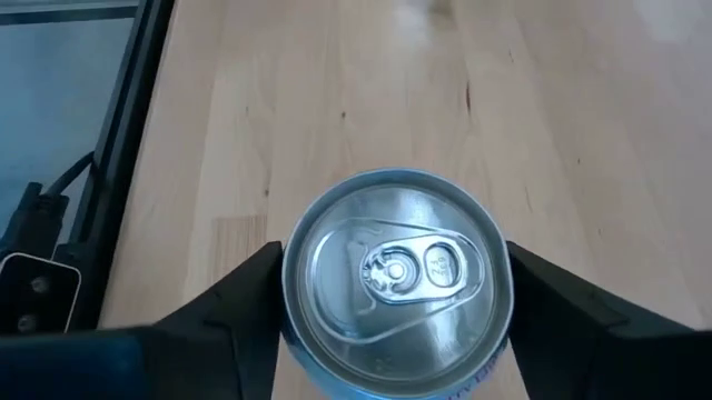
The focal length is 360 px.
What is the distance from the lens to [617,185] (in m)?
0.22

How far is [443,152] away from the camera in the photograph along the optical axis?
9.08 inches

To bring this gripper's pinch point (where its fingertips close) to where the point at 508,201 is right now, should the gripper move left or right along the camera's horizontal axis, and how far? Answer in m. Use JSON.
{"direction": "right", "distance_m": 0.082}

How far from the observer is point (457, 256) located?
0.09 m

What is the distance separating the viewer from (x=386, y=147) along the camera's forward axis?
23.4 cm

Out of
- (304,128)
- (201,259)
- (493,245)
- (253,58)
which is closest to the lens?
(493,245)

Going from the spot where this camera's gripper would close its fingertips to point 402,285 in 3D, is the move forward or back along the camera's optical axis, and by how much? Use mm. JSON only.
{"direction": "back", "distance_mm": 26}

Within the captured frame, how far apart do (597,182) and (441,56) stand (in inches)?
5.29

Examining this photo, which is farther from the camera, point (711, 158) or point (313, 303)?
point (711, 158)

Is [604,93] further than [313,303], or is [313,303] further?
[604,93]

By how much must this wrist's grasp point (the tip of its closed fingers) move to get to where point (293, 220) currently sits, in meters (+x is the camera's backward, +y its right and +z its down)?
(-0.108, -0.048, -0.006)

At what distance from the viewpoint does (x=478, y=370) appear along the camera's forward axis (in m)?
0.08

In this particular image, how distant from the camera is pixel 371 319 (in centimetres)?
8.1

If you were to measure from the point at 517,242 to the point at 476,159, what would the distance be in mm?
57

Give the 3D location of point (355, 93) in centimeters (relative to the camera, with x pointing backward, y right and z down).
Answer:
(-25.1, 0.0, -7.4)

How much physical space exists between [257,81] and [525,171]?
192 millimetres

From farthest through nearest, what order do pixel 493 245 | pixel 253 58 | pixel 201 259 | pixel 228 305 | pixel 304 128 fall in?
pixel 253 58 → pixel 304 128 → pixel 201 259 → pixel 493 245 → pixel 228 305

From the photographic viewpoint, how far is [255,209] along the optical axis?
22.0 cm

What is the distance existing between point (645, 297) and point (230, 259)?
230 mm

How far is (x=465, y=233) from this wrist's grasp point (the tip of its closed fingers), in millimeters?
28

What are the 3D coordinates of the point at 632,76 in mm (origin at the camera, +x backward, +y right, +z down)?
(-249, 193, -86)

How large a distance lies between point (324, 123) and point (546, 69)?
162 millimetres

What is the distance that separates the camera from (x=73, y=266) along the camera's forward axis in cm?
20.0

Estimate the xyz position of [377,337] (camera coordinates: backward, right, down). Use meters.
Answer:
(-0.079, 0.005, 0.030)

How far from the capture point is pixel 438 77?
0.833 ft

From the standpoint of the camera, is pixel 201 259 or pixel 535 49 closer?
pixel 201 259

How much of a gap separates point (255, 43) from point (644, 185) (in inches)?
11.04
